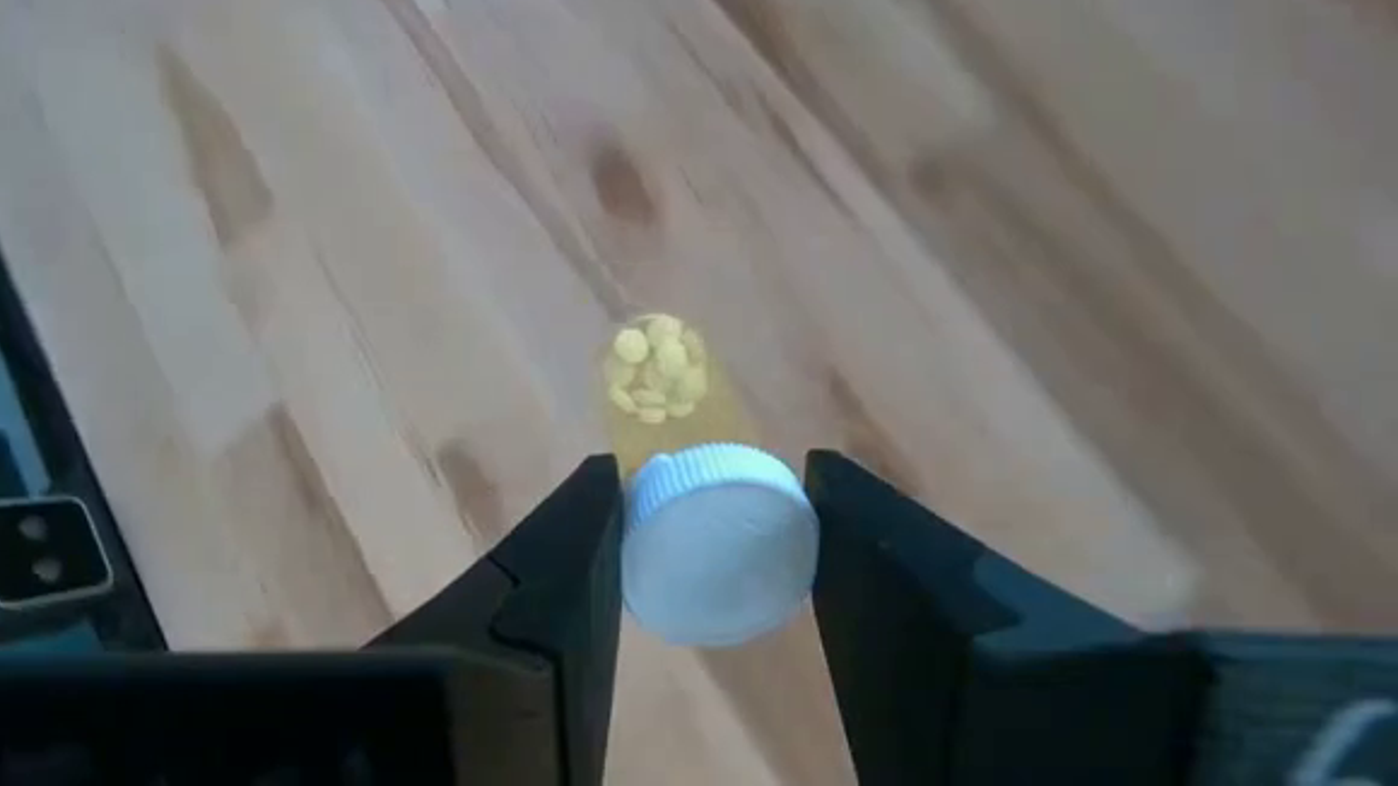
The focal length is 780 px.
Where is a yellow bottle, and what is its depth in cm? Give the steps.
Position in the image: (719, 548)
Endpoints: (624, 486), (790, 469)
Size in the image = √((790 − 624)² + (486 − 469)²) = 167 px
Physical size ≈ 2.1 cm
Depth = focal length × physical size ÷ size in the image = 780 × 2.1 ÷ 167 = 9.8 cm
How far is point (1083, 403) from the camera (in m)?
0.228
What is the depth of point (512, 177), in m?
0.291
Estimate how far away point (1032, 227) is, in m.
0.238
